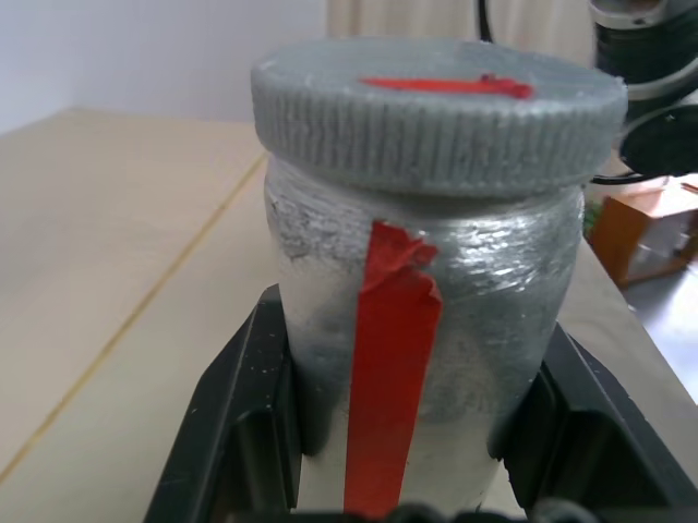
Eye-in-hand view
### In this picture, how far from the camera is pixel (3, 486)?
19.6 cm

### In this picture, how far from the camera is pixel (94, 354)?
26.2 cm

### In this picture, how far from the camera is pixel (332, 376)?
6.1 cm

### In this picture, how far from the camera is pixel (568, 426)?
6.0 cm

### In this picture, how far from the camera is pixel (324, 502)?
7.9 cm

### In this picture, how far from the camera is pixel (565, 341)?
7.1 cm

